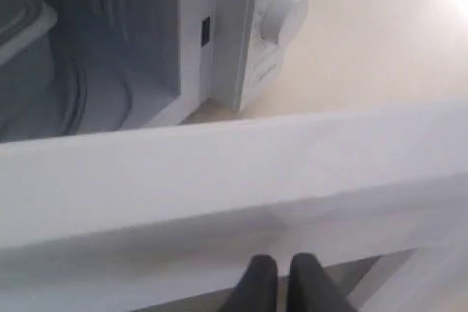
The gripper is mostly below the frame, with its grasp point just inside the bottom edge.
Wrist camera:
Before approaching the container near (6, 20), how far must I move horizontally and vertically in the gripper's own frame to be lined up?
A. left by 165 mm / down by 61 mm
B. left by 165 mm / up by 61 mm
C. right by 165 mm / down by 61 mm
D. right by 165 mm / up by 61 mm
B
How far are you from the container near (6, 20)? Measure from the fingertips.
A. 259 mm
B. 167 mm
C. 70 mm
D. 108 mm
A
